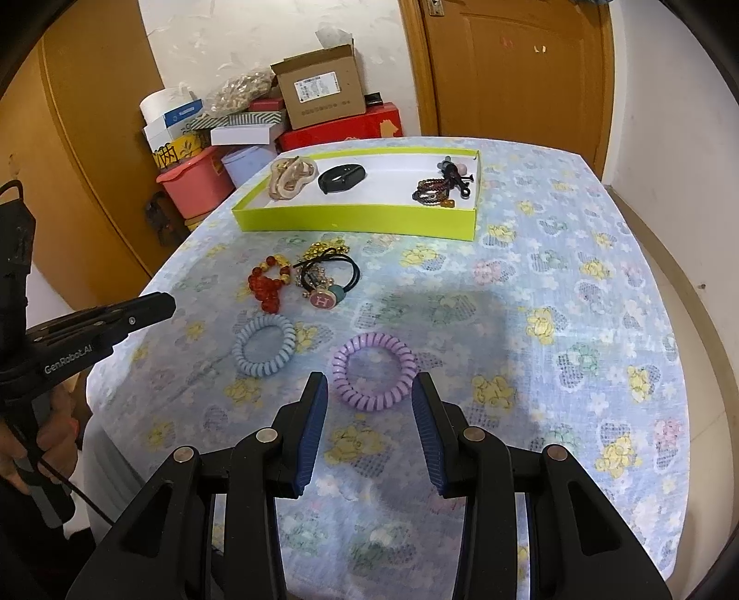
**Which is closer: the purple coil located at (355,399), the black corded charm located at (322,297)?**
purple coil

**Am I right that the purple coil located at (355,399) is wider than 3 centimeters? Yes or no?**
yes

